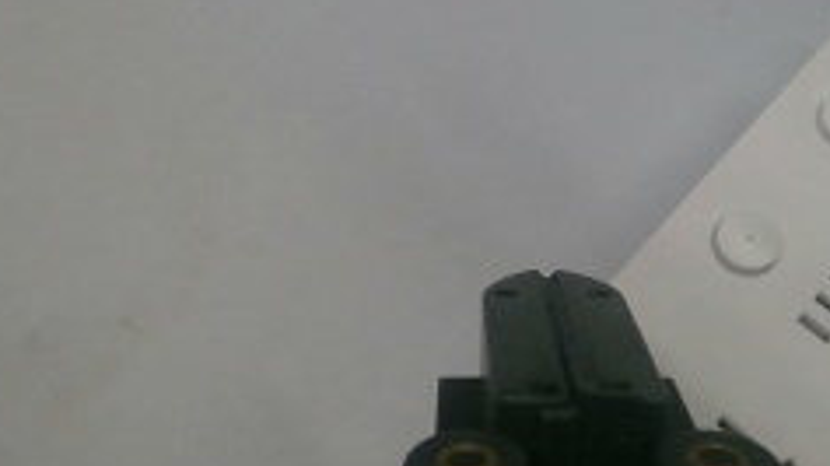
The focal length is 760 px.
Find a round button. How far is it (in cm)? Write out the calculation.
Location: (747, 240)
Opposite edges: (722, 219), (769, 266)
Apparent span = sqrt((769 - 722)^2 + (266 - 219)^2) = 66 px
Actual span: about 1.4 cm
Distance = focal length * actual span / apparent span = 760 * 1.4 / 66 = 16.1 cm
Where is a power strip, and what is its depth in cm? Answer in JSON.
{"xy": [824, 278], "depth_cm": 16.1}
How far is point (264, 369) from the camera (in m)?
0.19
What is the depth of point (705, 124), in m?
0.21
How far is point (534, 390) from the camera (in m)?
0.08
